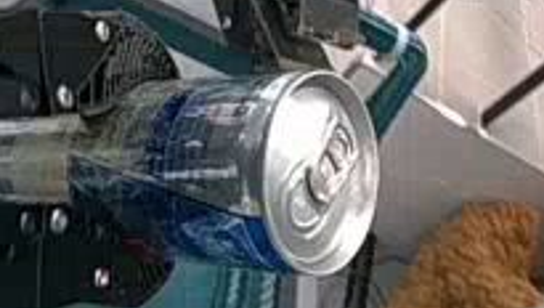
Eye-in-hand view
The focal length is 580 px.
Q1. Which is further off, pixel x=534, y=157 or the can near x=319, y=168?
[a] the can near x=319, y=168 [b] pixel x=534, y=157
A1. b

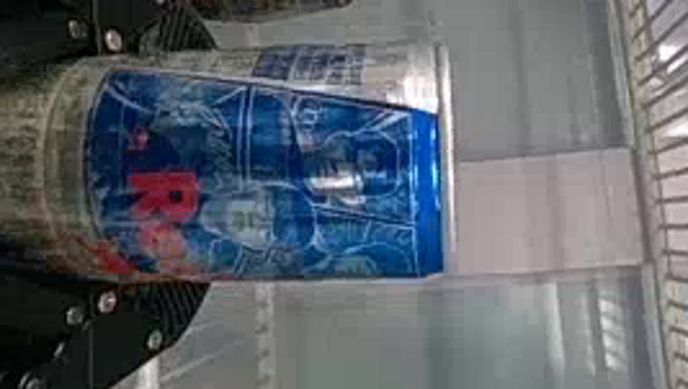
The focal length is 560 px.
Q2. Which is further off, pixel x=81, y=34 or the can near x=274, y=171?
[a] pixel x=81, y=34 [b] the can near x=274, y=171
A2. a

